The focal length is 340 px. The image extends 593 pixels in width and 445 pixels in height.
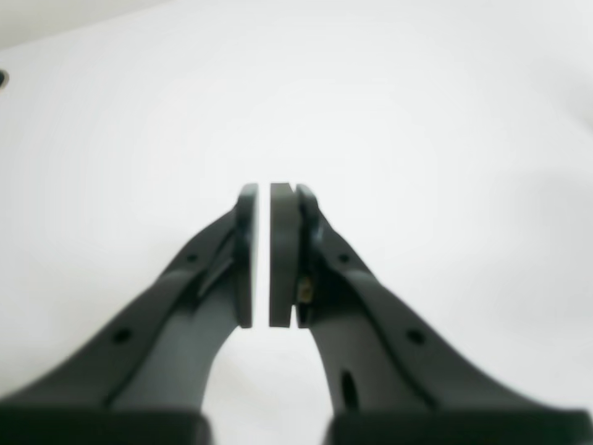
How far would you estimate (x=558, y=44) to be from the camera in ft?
1.019

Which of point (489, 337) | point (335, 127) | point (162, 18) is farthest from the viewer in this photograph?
point (162, 18)

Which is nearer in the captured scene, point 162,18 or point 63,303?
point 63,303

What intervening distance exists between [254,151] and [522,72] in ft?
0.784

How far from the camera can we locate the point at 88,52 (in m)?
0.395

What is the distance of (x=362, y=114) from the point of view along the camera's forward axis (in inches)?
11.50

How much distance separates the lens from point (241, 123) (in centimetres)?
29.6

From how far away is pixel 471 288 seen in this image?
0.717 feet

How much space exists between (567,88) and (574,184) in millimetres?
96

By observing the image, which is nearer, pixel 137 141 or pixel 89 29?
pixel 137 141

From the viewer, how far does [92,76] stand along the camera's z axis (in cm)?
37.0

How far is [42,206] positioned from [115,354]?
0.986ft

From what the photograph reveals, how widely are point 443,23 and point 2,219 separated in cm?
45.6

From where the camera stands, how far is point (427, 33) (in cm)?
33.4

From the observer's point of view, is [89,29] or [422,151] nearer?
[422,151]

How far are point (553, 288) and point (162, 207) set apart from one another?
274mm

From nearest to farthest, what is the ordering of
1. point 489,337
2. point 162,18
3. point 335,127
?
point 489,337
point 335,127
point 162,18

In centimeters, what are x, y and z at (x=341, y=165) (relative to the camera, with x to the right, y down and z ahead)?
(3.5, -4.4, 26.8)

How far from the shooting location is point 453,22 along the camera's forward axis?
33.9cm

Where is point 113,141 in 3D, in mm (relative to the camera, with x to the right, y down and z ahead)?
(-176, -78, 311)

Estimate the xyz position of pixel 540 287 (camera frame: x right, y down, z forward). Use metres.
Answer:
(0.149, 0.040, 0.215)

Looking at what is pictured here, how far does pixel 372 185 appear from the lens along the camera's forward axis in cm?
25.9

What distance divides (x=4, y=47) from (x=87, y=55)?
16.0cm
